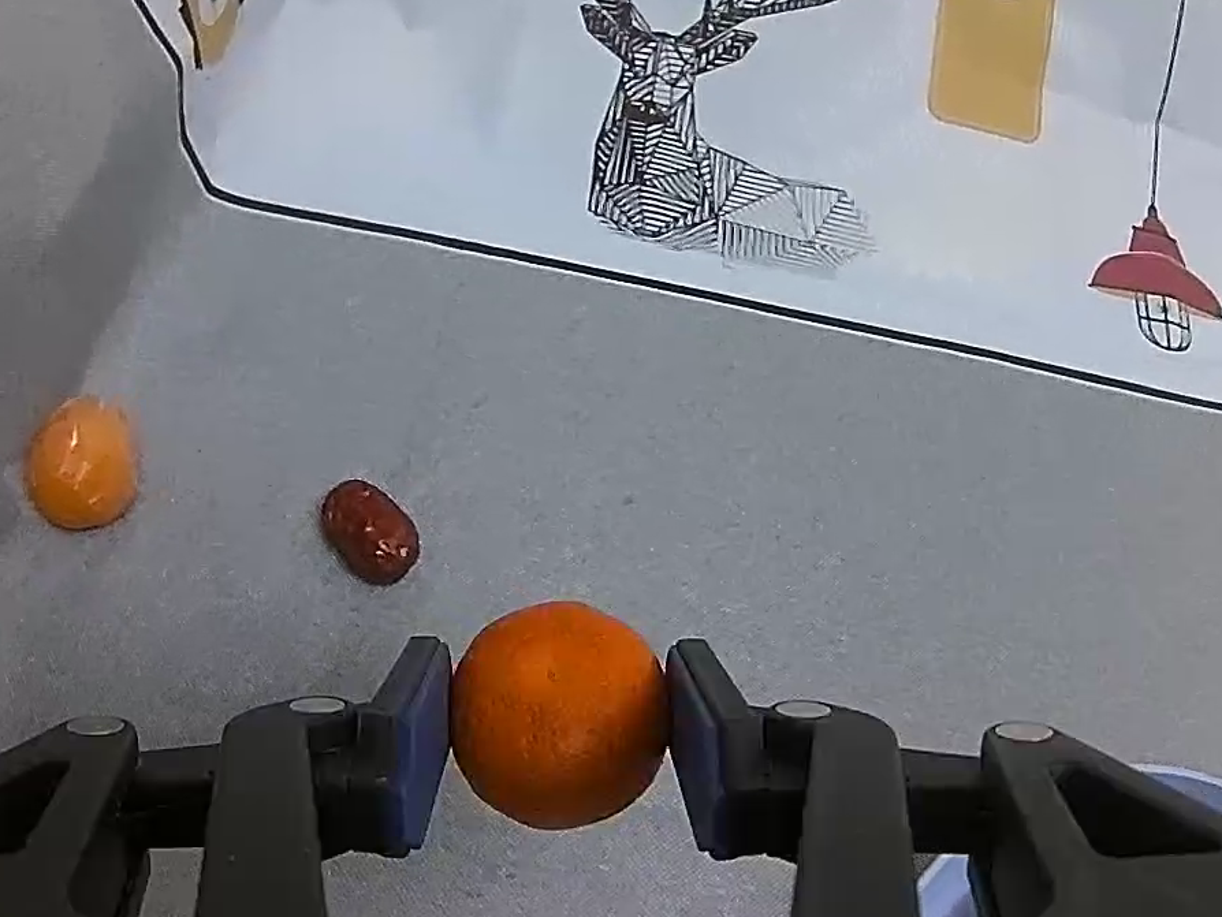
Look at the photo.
Operator: To get the dark red date over to the orange tangerine, would it have to move closer to the camera or farther from the camera?
Robot: closer
Operator: Horizontal direction for moving the dark red date to the smaller orange fruit near column 84, row 461? (left/right)
Robot: left
Operator: For the grey cover near column 870, row 540, the stationary target, which direction must the dark red date be moved horizontally in the image?
Robot: right
Operator: Imagine someone sliding the smaller orange fruit near column 84, row 461 over to the orange tangerine. Right or left, in the image?
Robot: right
Operator: In the image, to move the orange tangerine to the smaller orange fruit near column 84, row 461, is the direction down or up?
Robot: up
Operator: The orange tangerine is fixed. To meet it, should the smaller orange fruit near column 84, row 461 go farther from the camera or closer to the camera? Reply with one of those two words.
Robot: closer
